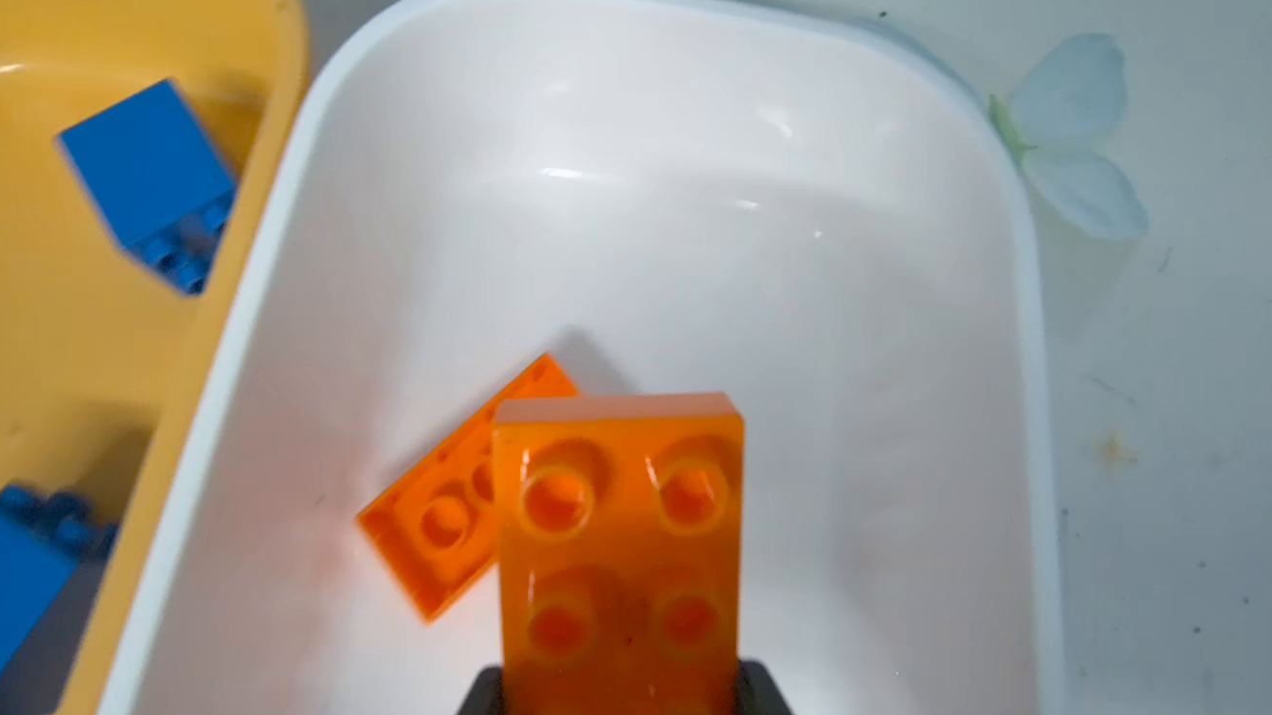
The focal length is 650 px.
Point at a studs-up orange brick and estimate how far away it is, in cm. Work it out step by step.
Position in the image: (613, 474)
Edges: (503, 635), (736, 635)
Size in pixels = 736 − 503 = 233 px
Real size ≈ 2.9 cm
Distance = focal length × real size / size in pixels = 650 × 2.9 / 233 = 8.1 cm
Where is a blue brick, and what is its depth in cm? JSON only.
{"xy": [150, 168], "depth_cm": 17.2}
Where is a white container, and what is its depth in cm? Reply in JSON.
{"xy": [697, 192], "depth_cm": 20.6}
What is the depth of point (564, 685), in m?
0.082
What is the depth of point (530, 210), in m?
0.204
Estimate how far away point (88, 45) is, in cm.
20.2
